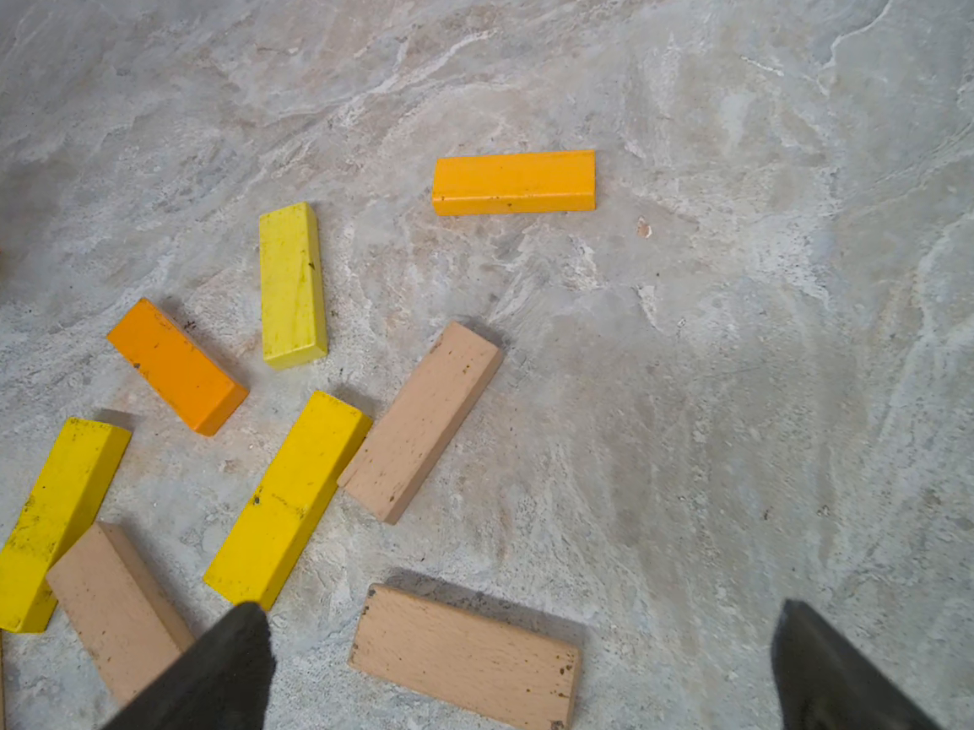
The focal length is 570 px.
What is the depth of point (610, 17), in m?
0.383
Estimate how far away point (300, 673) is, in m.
0.241
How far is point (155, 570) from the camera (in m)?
0.271
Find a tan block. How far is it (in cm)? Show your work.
Location: (468, 660)
Edge pixels: (358, 624), (574, 696)
Span in pixels = √((574 - 358)² + (696 - 624)²) = 228 px
Actual span ≈ 8.9 cm
Depth = focal length × actual span / span in pixels = 570 × 8.9 / 228 = 22.2 cm
